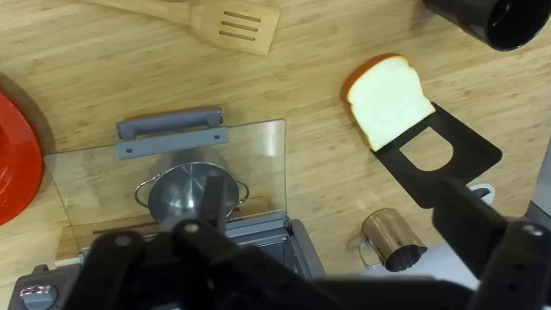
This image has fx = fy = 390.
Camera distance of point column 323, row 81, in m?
It's roughly 0.536 m from the lens.
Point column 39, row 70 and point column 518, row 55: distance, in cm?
67.5 cm or so.
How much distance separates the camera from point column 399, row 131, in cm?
Its depth is about 58.1 cm.
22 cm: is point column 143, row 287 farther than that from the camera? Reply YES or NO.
NO
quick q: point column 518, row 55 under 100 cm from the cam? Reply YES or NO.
YES
